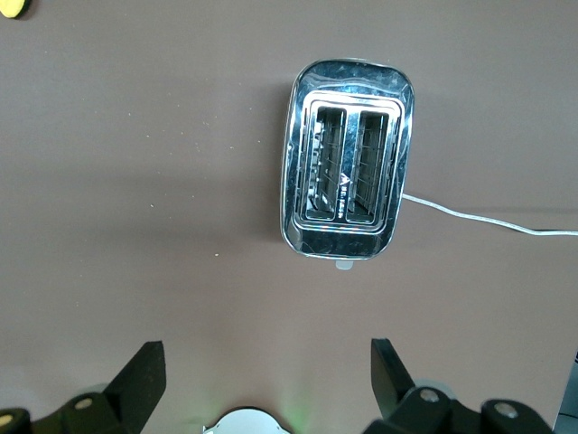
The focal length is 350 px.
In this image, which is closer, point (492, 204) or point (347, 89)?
point (347, 89)

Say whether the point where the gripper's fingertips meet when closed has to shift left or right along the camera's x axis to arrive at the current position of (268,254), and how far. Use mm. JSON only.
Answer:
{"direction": "left", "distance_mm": 31}

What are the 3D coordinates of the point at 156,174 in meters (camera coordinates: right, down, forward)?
(-0.231, -0.076, 0.600)

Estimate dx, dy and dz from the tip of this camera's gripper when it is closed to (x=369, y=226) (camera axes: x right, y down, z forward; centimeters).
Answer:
(11.3, -4.9, 29.1)

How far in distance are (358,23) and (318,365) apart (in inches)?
24.88

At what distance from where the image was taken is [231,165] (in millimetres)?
603

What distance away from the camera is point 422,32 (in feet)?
1.853

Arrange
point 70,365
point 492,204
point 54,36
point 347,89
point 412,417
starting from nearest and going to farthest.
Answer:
point 412,417
point 347,89
point 54,36
point 492,204
point 70,365

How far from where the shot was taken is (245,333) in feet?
2.235

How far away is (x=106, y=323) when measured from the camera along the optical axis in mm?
663

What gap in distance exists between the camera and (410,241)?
2.131 ft

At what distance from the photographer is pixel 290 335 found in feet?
2.255

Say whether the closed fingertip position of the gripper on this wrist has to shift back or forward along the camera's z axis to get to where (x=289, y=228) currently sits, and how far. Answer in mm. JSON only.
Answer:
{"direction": "forward", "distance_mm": 288}

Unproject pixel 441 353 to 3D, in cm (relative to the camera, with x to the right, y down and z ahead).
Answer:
(30.8, 27.8, 71.2)

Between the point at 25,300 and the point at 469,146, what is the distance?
0.857 meters

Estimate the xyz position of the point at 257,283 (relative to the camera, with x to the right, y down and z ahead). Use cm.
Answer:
(-6.3, 12.2, 65.7)

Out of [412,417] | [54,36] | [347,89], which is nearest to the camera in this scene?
[412,417]

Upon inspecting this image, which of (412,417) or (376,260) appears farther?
(376,260)

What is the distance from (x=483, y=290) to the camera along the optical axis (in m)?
0.680

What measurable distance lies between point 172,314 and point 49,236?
0.258m

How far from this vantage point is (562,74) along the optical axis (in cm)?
58.9

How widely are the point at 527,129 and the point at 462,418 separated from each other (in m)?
0.663

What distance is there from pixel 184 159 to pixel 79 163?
0.586 feet

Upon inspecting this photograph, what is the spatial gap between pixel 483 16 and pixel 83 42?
0.643 metres

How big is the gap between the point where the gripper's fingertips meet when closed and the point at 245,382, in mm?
614

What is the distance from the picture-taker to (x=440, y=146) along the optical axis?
2.000 feet

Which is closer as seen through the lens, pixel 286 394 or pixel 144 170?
pixel 144 170
